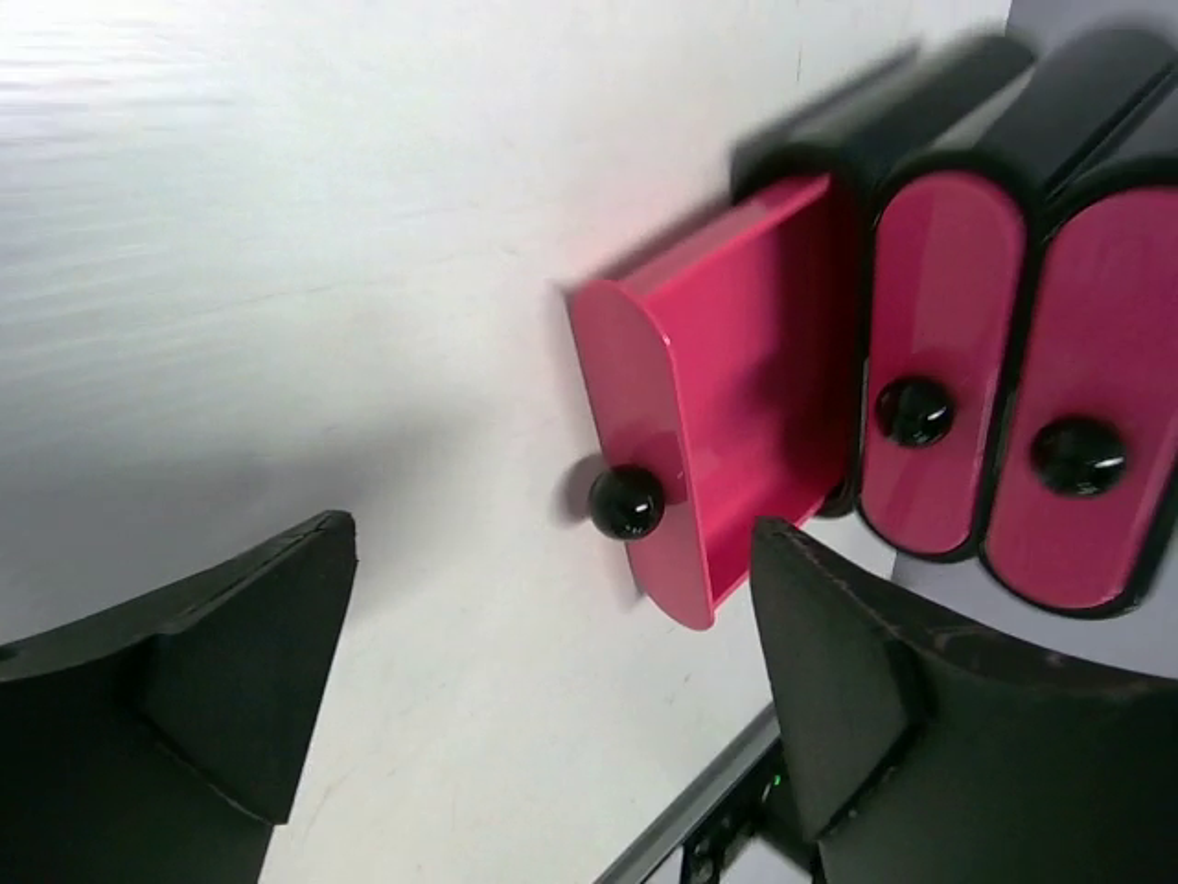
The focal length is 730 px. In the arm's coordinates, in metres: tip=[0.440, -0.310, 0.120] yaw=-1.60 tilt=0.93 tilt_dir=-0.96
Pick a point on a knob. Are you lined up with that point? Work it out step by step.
Knob: pixel (626, 501)
Where the gripper would land if lowered vertically: (323, 424)
Error right in the image: about 0.103 m
Error up in the image: about -0.051 m
Image right, in the arm's axes = (cos(yaw), sin(yaw)) = (cos(-1.60), sin(-1.60)) = (-0.029, -1.000)
Image up, in the arm's axes = (-sin(yaw), cos(yaw)) = (1.000, -0.029)
Move = error right * image right + error up * image up = 0.103 * (-0.029, -1.000) + (-0.051) * (1.000, -0.029) = (-0.054, -0.102) m
Target = tip + move = (0.440, -0.310) + (-0.054, -0.102) = (0.386, -0.412) m
Length of the move = sqrt((-0.054)^2 + (-0.102)^2) = 0.115 m
Lined up (within 0.02 m)? 0.115 >= 0.02, so no
